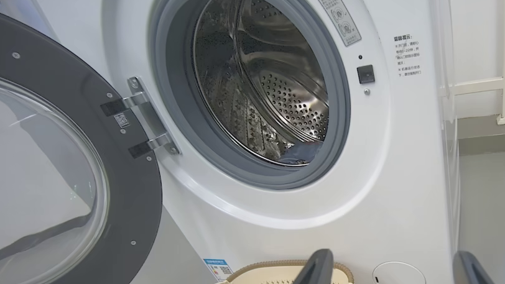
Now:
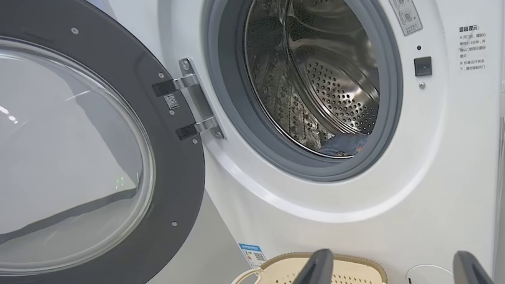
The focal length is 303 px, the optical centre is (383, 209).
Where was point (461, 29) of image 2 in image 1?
[395, 38]
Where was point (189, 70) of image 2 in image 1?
[139, 88]
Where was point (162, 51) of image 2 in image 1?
[109, 71]
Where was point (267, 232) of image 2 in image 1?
[231, 244]
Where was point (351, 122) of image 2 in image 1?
[310, 131]
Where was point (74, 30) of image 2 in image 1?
[15, 55]
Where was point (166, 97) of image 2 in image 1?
[116, 117]
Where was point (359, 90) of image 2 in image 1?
[315, 99]
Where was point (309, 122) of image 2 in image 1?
[267, 133]
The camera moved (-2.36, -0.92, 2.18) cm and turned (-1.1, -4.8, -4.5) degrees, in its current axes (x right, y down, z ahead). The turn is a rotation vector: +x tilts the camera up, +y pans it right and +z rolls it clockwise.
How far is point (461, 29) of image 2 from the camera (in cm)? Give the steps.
Match in image 1: (395, 38)
Lens distortion: small
Corrected for the turn = (395, 38) rotated by (1.1, 4.8, 4.5) degrees = (435, 31)
Parallax in x = 435 - 461 = -26 px
Pixels from centre = 435 - 383 = 52 px
Depth = (focal length * move right - pixels from centre * move ahead) / parallax = (303 * (-2.36) - 52 * 2.18) / (-26) = (-715.08 - 113.36) / (-26) = -828.44 / (-26) = 31.9 cm
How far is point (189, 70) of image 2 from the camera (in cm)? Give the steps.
Match in image 1: (139, 88)
Lens distortion: too large to triangulate
Depth: about 46.6 cm
